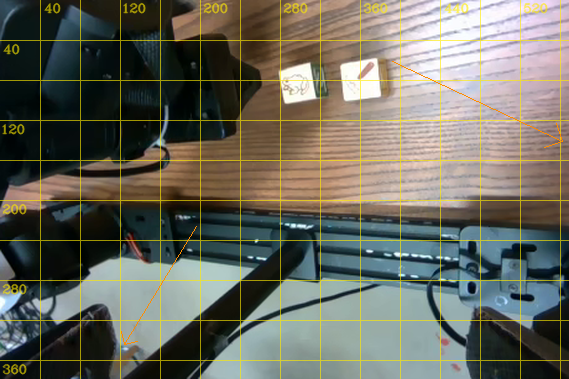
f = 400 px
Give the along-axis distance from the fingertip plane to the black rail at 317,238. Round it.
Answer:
Still 0.25 meters.
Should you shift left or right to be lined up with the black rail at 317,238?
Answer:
The black rail at 317,238? right.
